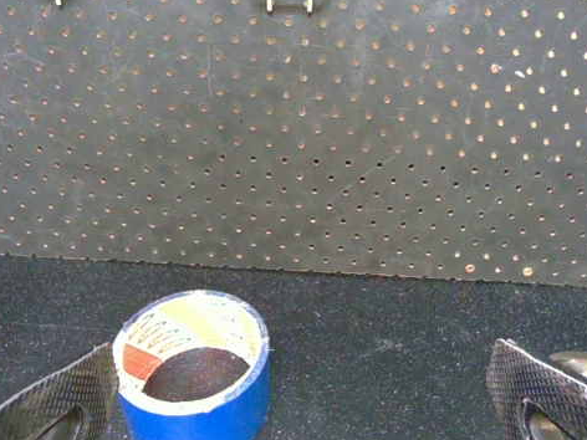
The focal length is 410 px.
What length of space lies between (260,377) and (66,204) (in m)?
0.248

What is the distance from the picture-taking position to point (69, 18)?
0.996 feet

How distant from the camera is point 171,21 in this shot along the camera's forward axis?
29.9 cm

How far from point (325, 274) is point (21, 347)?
24.0cm

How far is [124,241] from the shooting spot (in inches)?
14.61

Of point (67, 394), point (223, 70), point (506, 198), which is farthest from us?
point (506, 198)

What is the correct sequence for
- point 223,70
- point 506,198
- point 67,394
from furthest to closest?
point 506,198, point 223,70, point 67,394

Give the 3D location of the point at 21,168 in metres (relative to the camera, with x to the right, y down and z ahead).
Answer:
(-0.232, -0.044, 0.351)

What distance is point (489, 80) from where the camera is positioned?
0.299 metres

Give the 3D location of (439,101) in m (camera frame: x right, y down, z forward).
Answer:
(0.111, -0.090, 0.307)

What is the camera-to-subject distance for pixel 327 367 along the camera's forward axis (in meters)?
0.281

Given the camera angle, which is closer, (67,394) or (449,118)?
(67,394)

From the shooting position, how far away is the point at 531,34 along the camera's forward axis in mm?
286

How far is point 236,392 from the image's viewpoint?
0.207 meters

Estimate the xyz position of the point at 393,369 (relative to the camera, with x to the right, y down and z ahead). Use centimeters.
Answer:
(7.0, 10.4, 28.0)

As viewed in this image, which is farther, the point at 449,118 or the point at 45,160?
the point at 45,160

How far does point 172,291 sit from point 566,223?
0.339 m

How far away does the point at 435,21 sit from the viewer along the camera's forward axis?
0.940ft

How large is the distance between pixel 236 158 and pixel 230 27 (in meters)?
0.097

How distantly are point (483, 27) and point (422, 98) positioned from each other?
6.2 centimetres

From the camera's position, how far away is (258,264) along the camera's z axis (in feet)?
1.213

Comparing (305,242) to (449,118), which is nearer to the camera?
(449,118)

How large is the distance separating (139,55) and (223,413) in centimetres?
25.8
